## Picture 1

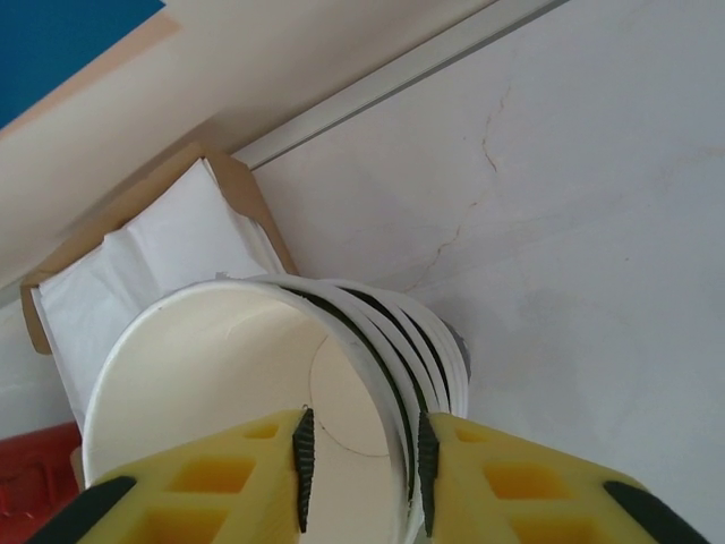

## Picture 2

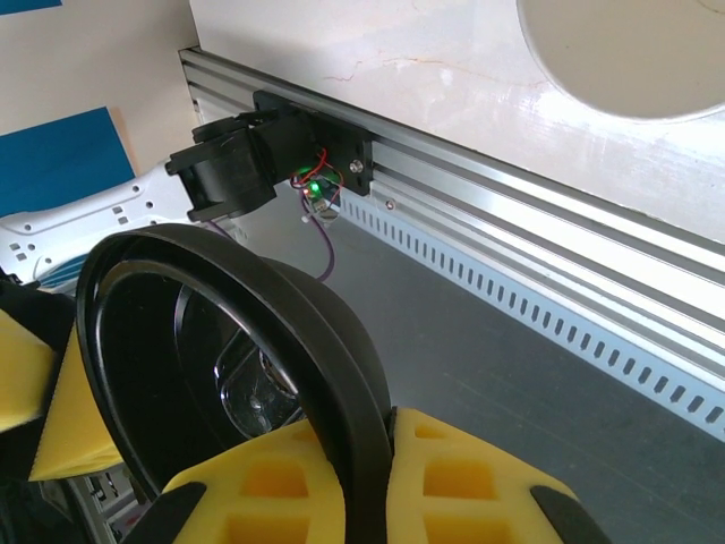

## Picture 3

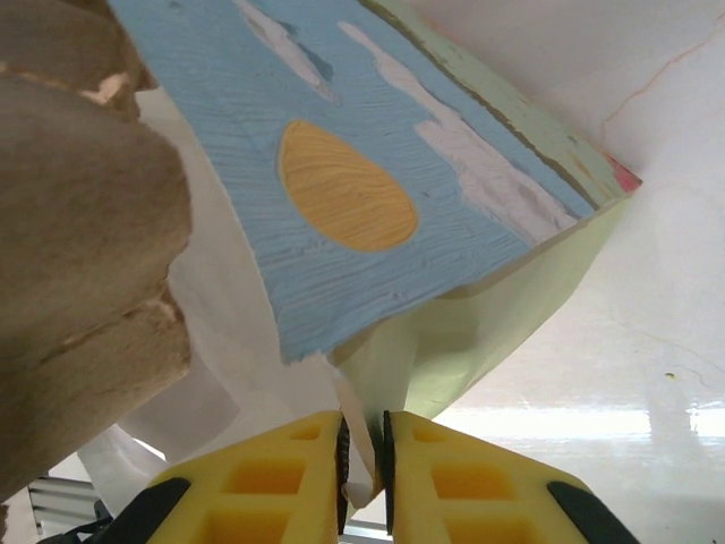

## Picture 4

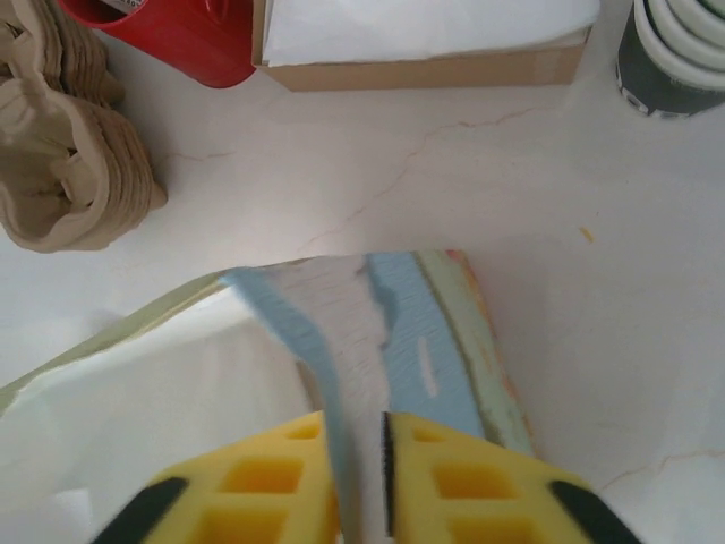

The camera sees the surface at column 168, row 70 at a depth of 0.39 metres.
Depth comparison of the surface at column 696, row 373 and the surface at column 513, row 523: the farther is the surface at column 696, row 373.
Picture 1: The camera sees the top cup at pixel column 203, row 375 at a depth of 0.14 metres.
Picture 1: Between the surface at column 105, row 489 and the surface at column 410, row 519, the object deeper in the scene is the surface at column 410, row 519.
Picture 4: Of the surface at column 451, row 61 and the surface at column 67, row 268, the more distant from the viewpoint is the surface at column 67, row 268.
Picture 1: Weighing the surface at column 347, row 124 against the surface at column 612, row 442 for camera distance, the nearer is the surface at column 612, row 442.
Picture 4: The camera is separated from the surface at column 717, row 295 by 0.27 metres.
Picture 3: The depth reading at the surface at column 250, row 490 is 0.07 metres.
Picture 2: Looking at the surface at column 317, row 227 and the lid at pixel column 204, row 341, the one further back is the surface at column 317, row 227.
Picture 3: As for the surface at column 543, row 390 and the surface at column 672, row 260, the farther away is the surface at column 543, row 390.
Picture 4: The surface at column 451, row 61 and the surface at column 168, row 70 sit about 0.26 metres from each other.
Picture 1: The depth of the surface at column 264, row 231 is 0.32 metres.
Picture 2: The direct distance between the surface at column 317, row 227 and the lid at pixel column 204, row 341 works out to 0.47 metres.
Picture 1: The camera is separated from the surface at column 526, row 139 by 0.29 metres.
